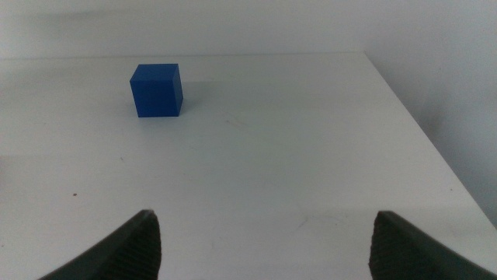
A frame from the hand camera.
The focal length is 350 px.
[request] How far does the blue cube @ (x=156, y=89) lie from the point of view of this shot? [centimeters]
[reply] 43.2
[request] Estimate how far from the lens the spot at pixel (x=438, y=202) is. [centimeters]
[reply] 32.5
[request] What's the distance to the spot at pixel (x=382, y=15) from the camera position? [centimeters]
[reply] 59.9
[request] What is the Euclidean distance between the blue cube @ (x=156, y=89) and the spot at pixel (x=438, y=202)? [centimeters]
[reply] 32.9
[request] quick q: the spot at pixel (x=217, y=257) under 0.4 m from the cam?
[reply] yes
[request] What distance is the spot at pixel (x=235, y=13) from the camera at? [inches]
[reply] 23.3
